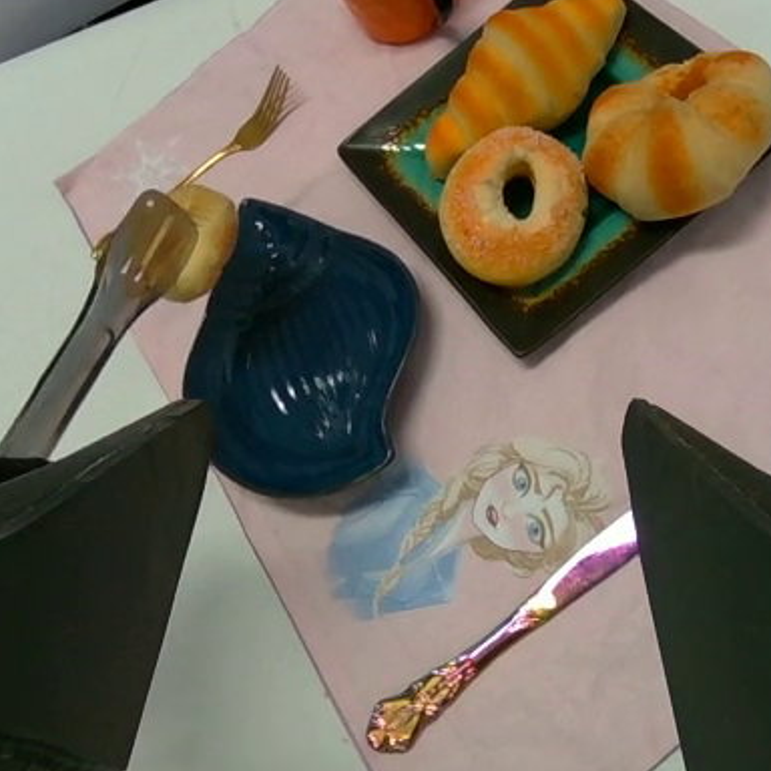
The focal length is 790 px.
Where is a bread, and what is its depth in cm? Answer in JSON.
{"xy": [203, 237], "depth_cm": 42.4}
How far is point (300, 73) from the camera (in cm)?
59.9
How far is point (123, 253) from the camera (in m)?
0.394
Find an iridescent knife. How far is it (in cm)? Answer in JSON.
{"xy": [508, 633], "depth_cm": 40.2}
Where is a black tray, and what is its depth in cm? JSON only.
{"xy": [410, 171], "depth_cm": 51.5}
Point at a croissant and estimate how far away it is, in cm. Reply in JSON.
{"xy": [529, 65], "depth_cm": 46.4}
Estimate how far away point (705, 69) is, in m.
0.441
